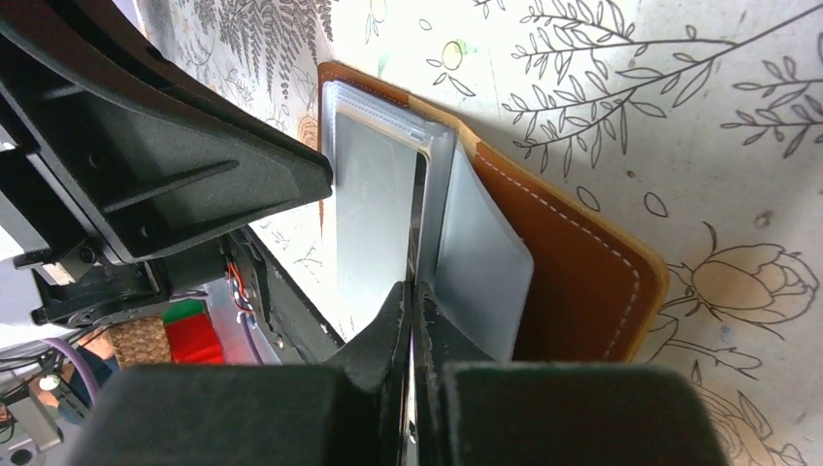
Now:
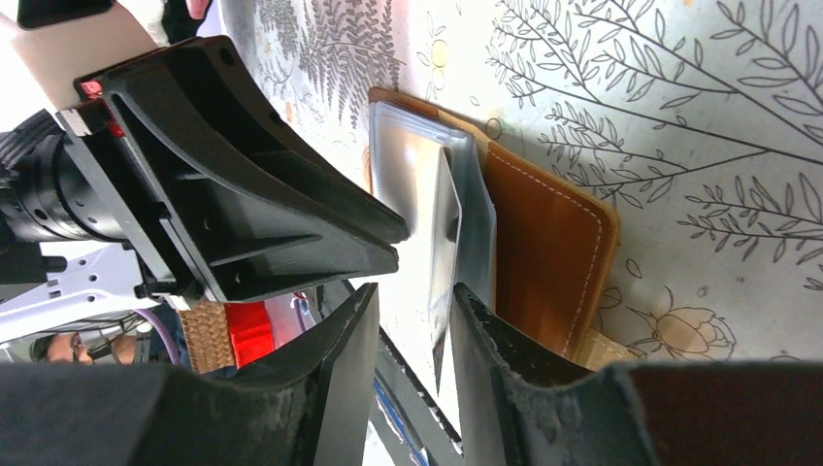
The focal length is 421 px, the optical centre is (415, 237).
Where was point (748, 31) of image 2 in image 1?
out of view
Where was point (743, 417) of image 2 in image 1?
on the gripper
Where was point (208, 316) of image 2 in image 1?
[146, 343]
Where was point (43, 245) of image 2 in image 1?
out of view
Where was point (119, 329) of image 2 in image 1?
[37, 367]
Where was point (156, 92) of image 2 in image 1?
out of view
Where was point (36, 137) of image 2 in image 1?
out of view
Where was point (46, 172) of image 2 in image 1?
out of view
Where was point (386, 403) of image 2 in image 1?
hidden
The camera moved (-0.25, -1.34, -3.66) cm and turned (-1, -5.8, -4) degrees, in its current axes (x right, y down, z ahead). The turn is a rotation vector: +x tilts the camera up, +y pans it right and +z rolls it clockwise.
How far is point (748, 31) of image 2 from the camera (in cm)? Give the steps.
In image 1: out of view, so can't triangulate
Depth by eye: about 8.4 cm
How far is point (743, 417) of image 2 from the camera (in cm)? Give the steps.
In image 1: it moves with the camera, so can't triangulate
Depth by eye: about 3.0 cm
